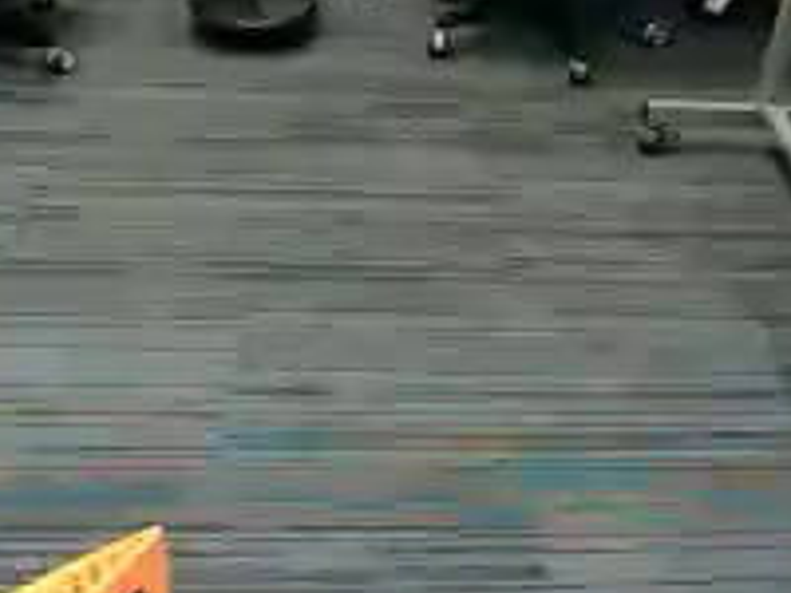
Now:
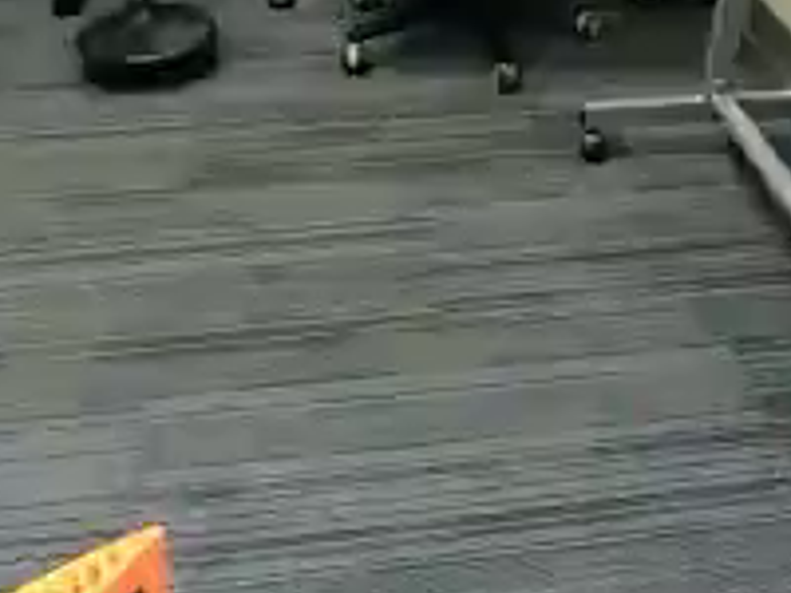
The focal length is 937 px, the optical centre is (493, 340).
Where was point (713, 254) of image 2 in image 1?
[753, 243]
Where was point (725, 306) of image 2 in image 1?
[761, 286]
